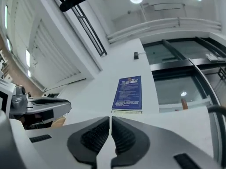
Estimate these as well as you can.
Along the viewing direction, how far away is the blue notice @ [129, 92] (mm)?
711
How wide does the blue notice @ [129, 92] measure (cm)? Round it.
29
